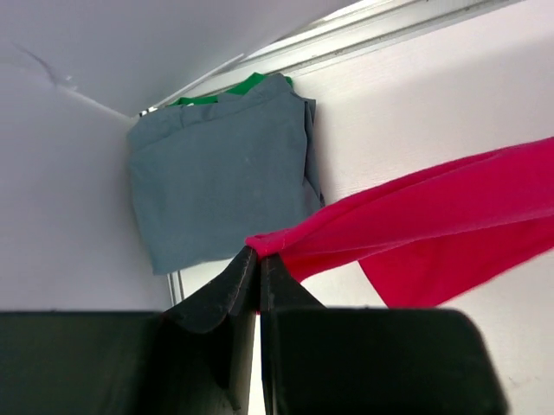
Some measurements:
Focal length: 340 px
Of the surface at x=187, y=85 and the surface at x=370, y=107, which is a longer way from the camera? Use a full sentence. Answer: Of the two, the surface at x=187, y=85 and the surface at x=370, y=107, the farther is the surface at x=187, y=85.
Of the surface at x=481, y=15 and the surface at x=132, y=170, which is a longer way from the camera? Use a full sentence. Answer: Of the two, the surface at x=481, y=15 and the surface at x=132, y=170, the farther is the surface at x=132, y=170.
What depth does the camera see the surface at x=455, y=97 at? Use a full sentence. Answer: The distance between the lens and the surface at x=455, y=97 is 15.1 in.
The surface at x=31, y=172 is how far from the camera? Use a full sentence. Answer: In this image, the depth of the surface at x=31, y=172 is roughly 15.5 in.
